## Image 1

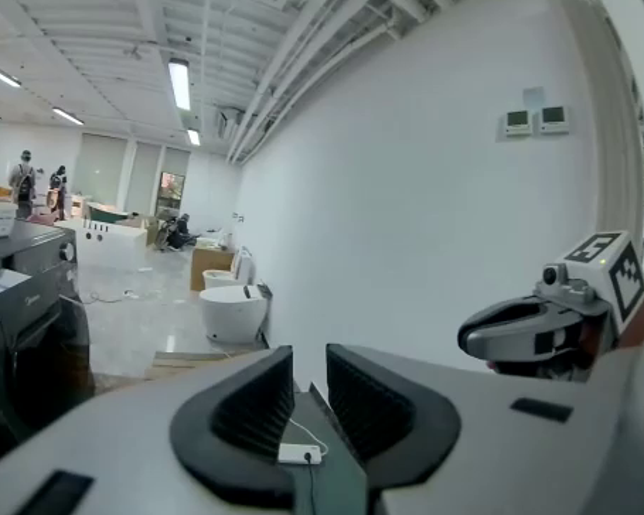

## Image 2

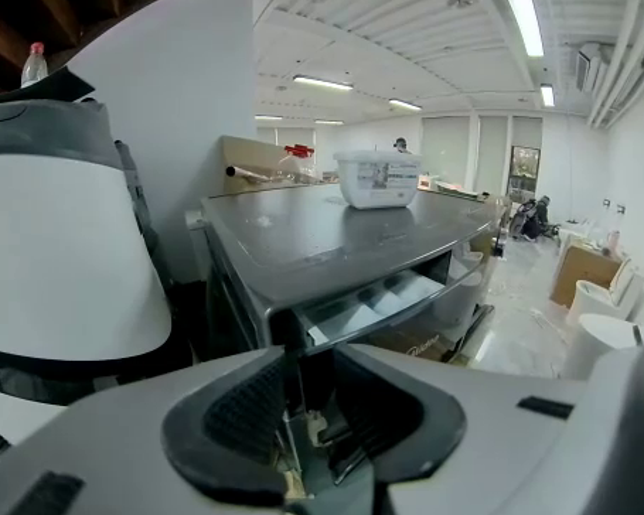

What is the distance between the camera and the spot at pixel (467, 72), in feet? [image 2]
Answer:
7.8 ft
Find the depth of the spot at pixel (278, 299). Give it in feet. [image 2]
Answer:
0.5 ft
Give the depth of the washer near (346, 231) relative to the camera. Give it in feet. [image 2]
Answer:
0.9 ft
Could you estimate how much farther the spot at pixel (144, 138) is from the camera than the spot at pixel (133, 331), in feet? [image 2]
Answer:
2.2 ft
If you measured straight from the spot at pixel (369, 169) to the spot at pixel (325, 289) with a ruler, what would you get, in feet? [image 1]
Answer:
2.4 ft
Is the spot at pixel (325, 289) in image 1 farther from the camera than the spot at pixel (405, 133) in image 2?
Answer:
No
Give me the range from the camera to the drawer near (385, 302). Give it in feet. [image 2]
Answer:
0.7 ft
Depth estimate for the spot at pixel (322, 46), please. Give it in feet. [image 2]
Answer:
7.0 ft
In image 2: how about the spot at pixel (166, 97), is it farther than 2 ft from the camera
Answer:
Yes
